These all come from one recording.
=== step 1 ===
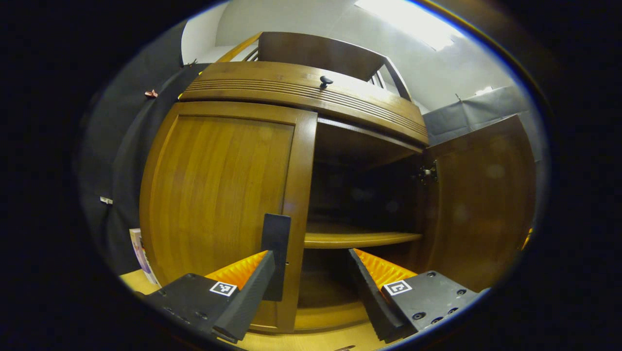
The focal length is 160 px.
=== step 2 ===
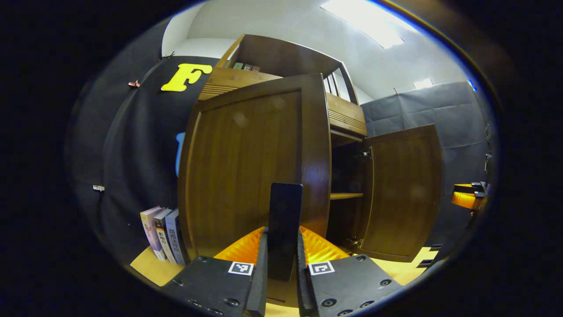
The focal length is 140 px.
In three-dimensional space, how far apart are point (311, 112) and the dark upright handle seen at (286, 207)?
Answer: 131 mm
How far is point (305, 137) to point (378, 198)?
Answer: 403 mm
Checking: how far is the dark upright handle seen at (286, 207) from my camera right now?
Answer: 116 mm
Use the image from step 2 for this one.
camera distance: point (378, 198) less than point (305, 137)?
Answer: no
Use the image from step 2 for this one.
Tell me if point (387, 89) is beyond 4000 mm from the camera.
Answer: no
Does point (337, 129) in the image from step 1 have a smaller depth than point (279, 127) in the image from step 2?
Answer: no
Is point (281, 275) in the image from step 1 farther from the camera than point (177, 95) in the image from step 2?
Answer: no
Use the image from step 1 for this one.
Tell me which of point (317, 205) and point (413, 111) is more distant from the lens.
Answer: point (317, 205)
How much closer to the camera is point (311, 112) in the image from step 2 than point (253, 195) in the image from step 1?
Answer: 26 mm
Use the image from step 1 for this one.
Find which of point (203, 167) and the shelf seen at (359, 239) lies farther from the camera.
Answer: the shelf seen at (359, 239)
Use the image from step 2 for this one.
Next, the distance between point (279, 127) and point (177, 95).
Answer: 835 mm
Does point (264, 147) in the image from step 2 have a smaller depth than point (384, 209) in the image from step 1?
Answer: yes
